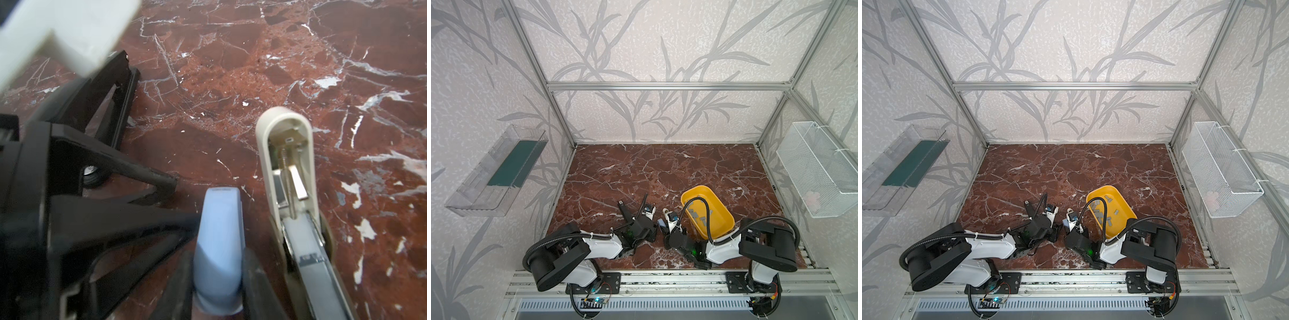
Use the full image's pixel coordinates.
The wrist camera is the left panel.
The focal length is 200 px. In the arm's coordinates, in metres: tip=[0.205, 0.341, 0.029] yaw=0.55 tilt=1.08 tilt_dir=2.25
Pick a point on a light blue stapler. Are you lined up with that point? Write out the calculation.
Light blue stapler: at (220, 227)
Going straight down, the gripper lands at: (212, 259)
Offset right in the image: about 0.004 m
Offset up in the image: about 0.014 m
Image right, in the arm's axes = (cos(yaw), sin(yaw)) = (cos(0.55), sin(0.55)) = (0.853, 0.523)
Image up, in the arm's axes = (-sin(yaw), cos(yaw)) = (-0.523, 0.853)
Move = offset right * image right + offset up * image up = 0.004 * (0.853, 0.523) + 0.014 * (-0.523, 0.853) = (-0.004, 0.014) m
Target = tip + move = (0.205, 0.341) + (-0.004, 0.014) = (0.201, 0.355) m
Distance to move = sqrt((-0.004)^2 + 0.014^2) = 0.015 m
Lined up (within 0.02 m)? 0.015 < 0.02, so yes
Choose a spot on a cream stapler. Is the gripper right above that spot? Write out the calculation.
Cream stapler: at (288, 152)
Going straight down, the gripper lands at: (212, 259)
Offset right in the image: about 0.041 m
Offset up in the image: about 0.040 m
Image right, in the arm's axes = (cos(yaw), sin(yaw)) = (cos(0.55), sin(0.55)) = (0.853, 0.523)
Image up, in the arm's axes = (-sin(yaw), cos(yaw)) = (-0.523, 0.853)
Move = offset right * image right + offset up * image up = 0.041 * (0.853, 0.523) + 0.040 * (-0.523, 0.853) = (0.014, 0.056) m
Target = tip + move = (0.205, 0.341) + (0.014, 0.056) = (0.219, 0.397) m
Distance to move = sqrt(0.014^2 + 0.056^2) = 0.058 m
Lined up (within 0.02 m)? 0.058 >= 0.02, so no
